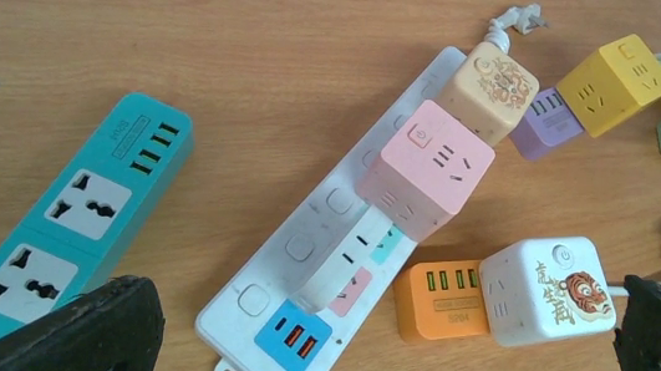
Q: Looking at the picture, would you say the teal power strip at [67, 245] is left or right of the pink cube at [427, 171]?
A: left
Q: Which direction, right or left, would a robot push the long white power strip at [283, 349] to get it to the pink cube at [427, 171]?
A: right
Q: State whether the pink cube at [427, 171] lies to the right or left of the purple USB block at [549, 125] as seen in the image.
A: left
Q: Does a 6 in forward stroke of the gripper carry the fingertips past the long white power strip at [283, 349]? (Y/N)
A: Y
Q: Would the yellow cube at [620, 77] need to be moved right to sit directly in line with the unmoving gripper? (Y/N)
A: N
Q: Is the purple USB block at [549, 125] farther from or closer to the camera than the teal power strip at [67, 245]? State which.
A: farther
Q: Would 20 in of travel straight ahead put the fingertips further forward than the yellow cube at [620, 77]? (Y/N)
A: Y
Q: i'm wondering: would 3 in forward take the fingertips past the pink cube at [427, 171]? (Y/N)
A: N
